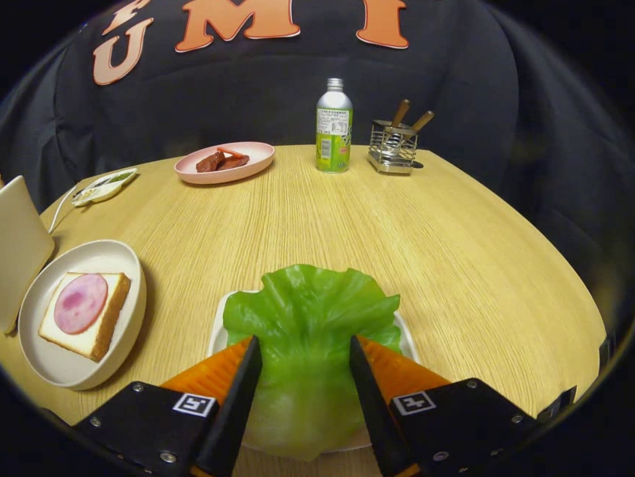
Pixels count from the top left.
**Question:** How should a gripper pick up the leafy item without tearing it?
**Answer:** Gently, with a light grip

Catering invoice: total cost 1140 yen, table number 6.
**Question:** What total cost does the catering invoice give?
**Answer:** 1140 yen

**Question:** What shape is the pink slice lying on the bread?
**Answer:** Round

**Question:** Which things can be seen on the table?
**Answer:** A lettuce leaf, bread with a pink slice, dishes, a bottle and a metal holder with wooden-handled utensils.

**Question:** how much further back is the surface at (375,256) compared to the leafy greens at (309,322)
**Answer:** Around 8.8 centimeters

